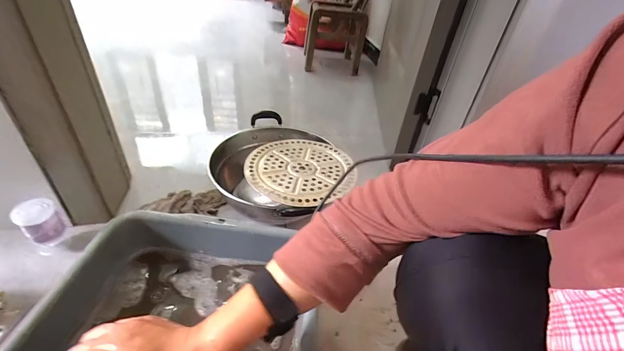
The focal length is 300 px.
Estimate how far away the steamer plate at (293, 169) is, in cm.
67.2
